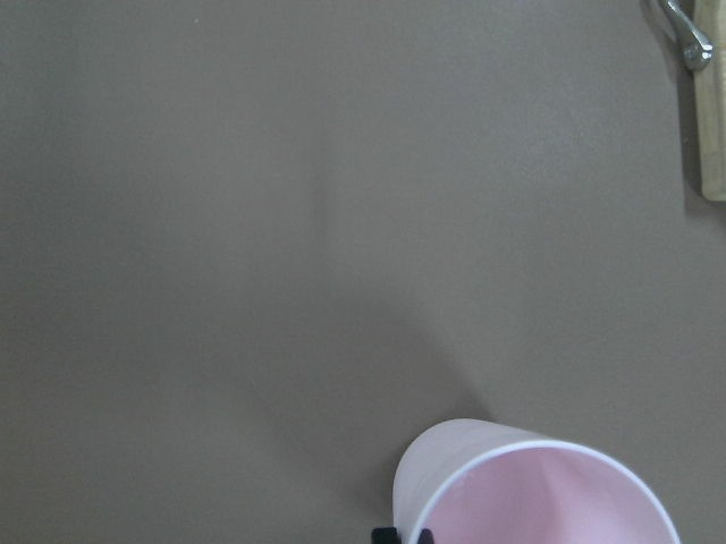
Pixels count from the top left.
distance camera the point at column 55, row 249
Answer in cm. Leave out the unit.
Answer: 20.8
In this photo, does the point at column 328, row 389 lie less than 50 centimetres from the point the shot was taken from?
Answer: Yes.
Taking 30 centimetres as the threshold, is the point at column 467, row 407 beyond it from the camera?
Answer: No.
Can you tell how far the point at column 246, row 316 is from the camera? Answer in cm. Leave out the unit.
Answer: 21.3
At what distance from the camera does the point at column 605, row 264 appear? Answer in cm. Leave out the unit.
Answer: 23.2
50 centimetres — is the point at column 222, row 71 closer than that to the camera?
Answer: Yes.
please estimate depth for the point at column 246, row 428
Answer in cm. Leave out the unit.
Answer: 21.0
